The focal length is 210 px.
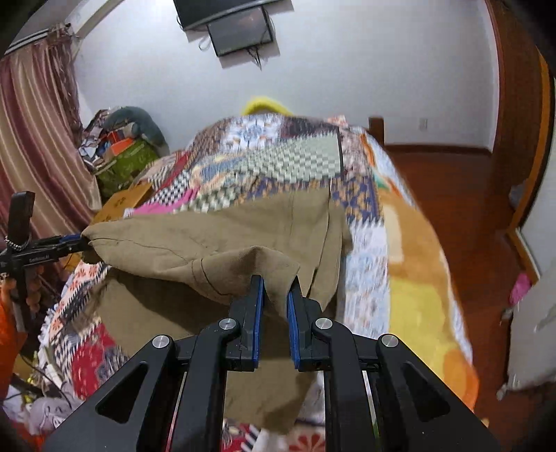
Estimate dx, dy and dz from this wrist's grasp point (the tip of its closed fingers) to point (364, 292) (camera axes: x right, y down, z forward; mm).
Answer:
(106, 36, 97)

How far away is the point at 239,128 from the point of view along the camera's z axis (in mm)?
719

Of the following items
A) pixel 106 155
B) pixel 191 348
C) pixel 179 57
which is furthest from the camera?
pixel 106 155

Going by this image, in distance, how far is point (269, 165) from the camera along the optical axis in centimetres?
51.4

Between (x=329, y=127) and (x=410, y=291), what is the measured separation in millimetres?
512

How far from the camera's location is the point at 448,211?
944 millimetres

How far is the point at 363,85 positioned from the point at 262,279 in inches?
62.44

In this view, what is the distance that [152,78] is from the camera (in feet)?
3.91

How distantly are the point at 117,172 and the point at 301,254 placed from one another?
5.609ft

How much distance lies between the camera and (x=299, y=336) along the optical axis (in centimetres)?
7.1

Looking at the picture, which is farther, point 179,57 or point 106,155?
point 106,155

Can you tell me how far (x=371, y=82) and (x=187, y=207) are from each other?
147.8 cm

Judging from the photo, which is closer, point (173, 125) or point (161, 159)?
point (161, 159)

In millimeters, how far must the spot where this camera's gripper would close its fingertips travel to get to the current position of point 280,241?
173

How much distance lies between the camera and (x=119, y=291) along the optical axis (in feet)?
0.80

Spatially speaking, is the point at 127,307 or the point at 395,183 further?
the point at 395,183

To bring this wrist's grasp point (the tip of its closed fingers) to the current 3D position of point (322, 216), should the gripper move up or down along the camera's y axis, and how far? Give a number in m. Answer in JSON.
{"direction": "up", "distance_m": 0.057}

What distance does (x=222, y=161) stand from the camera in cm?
56.9

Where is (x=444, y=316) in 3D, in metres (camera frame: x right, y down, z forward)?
(0.233, 0.115, 0.200)

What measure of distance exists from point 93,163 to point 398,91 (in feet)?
8.15

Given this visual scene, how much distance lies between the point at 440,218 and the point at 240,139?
1116 mm

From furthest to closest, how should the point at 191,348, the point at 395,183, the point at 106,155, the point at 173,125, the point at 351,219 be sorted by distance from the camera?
the point at 173,125 > the point at 106,155 > the point at 395,183 > the point at 351,219 > the point at 191,348

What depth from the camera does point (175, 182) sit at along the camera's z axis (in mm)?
619

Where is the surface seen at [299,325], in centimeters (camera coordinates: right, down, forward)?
(1.1, 3.6, 7.7)

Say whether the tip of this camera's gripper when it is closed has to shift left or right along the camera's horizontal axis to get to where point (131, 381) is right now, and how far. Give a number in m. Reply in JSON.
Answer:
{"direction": "left", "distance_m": 0.046}

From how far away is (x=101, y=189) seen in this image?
1.44 meters

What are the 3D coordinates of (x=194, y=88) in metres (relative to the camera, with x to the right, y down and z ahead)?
(-0.573, -1.061, 1.277)
